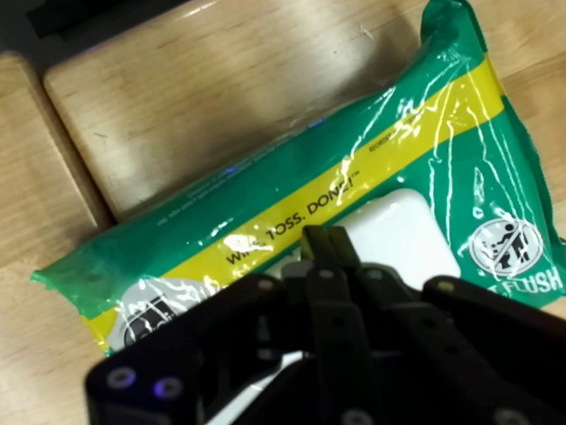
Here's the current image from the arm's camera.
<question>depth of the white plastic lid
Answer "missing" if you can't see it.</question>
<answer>roughly 195 mm</answer>
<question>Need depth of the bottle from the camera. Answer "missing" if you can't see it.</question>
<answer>missing</answer>
